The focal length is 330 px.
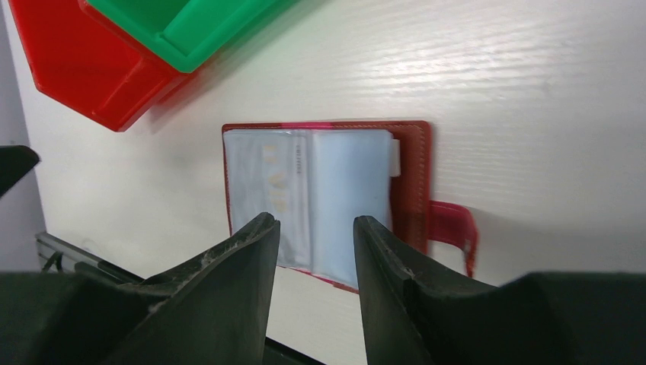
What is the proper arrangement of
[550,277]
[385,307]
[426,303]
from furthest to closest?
[385,307], [426,303], [550,277]

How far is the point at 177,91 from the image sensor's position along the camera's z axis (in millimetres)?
286

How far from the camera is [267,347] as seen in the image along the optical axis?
0.277m

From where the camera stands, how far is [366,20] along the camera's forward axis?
177 millimetres

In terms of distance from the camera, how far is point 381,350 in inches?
3.73

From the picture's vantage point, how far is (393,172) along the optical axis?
17.6 cm

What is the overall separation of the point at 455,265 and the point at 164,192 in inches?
10.90

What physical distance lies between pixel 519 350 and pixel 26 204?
770mm

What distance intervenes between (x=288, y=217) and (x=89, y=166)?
1.133ft

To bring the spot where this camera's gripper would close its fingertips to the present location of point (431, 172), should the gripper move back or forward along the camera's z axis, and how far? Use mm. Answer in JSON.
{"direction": "forward", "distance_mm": 21}

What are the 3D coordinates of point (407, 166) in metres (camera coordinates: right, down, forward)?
(0.046, -0.008, 0.175)

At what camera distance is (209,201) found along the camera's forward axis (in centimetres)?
28.5

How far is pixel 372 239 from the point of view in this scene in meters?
0.109

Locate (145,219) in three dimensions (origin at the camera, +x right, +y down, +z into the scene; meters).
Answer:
(-0.193, 0.042, 0.360)

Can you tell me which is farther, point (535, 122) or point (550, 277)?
point (535, 122)

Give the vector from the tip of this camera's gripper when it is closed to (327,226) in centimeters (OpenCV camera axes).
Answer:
(0.7, 1.0, 5.6)

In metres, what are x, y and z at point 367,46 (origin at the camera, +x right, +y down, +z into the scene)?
(0.026, -0.073, 0.179)

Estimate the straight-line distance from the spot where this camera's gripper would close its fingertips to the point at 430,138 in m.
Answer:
0.073

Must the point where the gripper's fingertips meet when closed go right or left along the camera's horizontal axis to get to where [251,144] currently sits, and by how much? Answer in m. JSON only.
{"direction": "left", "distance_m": 0.046}

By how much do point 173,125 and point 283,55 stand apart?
14.2cm

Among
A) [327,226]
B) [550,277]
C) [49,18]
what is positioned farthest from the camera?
[49,18]

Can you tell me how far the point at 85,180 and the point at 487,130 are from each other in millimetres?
490

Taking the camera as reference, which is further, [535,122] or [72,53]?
[72,53]

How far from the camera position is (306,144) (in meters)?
0.207

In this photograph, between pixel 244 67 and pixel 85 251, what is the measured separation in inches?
17.17

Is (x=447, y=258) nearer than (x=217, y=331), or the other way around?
(x=217, y=331)

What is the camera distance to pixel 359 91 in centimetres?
18.6
